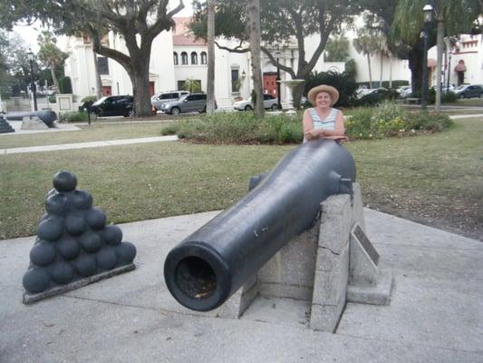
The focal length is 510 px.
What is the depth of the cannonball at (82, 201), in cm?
442.2
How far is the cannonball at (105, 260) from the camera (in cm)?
462.5
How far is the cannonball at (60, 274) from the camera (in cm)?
429.7
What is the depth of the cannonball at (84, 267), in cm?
445.7
